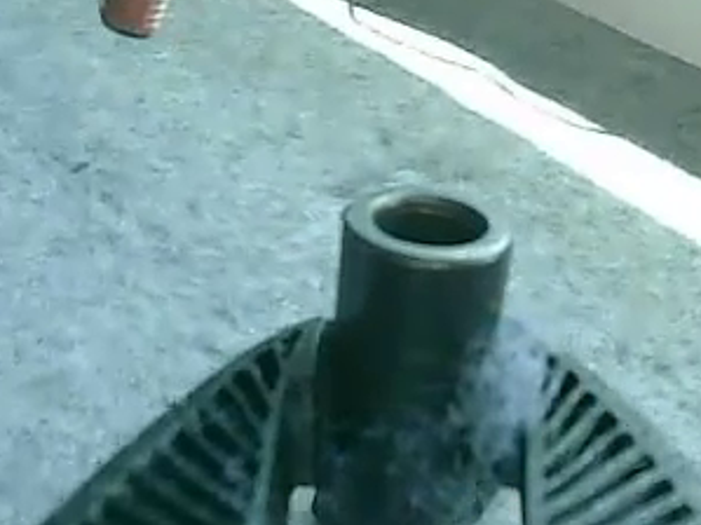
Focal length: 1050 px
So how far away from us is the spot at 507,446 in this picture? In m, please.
It's roughly 0.111 meters from the lens.
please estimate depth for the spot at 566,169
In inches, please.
Roughly 16.5 inches.
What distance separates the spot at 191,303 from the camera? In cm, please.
About 33.6 centimeters from the camera.
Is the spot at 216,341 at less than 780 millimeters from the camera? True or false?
true
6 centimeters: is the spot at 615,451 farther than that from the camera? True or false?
true
